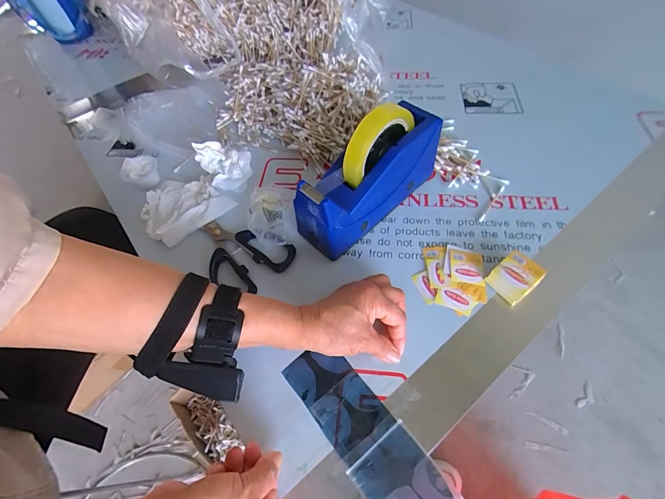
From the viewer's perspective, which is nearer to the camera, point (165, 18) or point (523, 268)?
point (523, 268)

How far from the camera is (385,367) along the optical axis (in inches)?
12.94

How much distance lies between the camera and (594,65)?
72.2 cm

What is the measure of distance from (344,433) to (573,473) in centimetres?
62.5

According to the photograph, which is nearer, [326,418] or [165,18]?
[326,418]

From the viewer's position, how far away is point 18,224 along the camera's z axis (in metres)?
0.19

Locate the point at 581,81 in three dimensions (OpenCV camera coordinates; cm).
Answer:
(58.8, -39.7, 75.3)

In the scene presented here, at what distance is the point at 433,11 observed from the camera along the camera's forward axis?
72.0cm

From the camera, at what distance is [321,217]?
1.139 feet

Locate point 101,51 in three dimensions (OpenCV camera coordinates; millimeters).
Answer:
(-548, -470, 749)

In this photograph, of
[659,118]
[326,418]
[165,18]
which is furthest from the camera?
[165,18]

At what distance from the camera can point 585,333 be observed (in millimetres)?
774

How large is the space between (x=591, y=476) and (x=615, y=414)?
0.15 meters

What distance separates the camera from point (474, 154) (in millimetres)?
478

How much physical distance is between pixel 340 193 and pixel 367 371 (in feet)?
0.63

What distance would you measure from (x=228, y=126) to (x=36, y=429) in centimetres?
47.3

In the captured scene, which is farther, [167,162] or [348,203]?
[167,162]

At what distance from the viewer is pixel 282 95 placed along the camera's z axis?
0.52 m

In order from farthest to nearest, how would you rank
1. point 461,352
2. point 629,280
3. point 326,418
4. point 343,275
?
point 629,280, point 343,275, point 461,352, point 326,418

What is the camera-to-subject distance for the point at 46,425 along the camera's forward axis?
0.31m

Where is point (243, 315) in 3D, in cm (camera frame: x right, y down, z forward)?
(-7.8, 5.8, 27.8)

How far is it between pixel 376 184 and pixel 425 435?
25.9cm

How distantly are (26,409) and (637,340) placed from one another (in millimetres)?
1131
